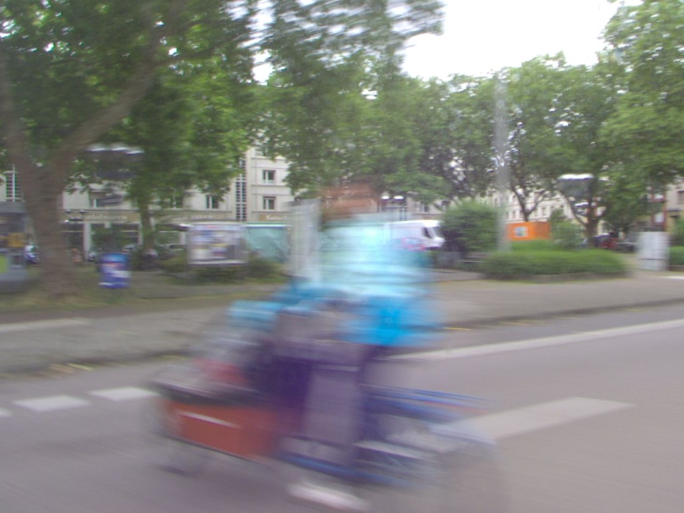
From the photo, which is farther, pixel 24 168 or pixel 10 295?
pixel 10 295

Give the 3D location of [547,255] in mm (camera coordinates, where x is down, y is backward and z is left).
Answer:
(-11, -19157, -6999)

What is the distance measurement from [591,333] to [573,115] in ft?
177

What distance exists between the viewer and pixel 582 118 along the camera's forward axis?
50574mm

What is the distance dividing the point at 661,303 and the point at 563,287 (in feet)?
11.2

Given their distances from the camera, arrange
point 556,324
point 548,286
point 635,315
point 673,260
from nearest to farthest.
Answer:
1. point 556,324
2. point 635,315
3. point 548,286
4. point 673,260

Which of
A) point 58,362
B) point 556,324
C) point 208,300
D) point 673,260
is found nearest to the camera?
point 58,362

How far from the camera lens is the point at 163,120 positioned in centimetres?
2378

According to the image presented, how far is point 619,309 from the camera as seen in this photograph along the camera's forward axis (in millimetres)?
12985

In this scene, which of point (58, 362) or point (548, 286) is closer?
point (58, 362)

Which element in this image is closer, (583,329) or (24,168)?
(583,329)

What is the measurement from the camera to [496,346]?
898cm

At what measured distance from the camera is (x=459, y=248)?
90.2 feet

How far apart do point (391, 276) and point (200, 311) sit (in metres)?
10.7

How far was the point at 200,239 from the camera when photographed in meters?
15.7

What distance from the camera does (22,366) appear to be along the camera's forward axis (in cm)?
818

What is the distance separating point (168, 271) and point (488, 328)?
17.5 meters

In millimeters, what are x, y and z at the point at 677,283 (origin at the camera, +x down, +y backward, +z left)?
(865, -18054, -10963)

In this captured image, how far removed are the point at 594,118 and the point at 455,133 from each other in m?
13.0

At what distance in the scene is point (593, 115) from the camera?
49756mm

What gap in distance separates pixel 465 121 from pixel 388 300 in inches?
2000

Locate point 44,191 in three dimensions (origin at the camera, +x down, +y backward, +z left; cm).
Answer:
(-169, -1639, 786)

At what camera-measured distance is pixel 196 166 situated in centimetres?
2551
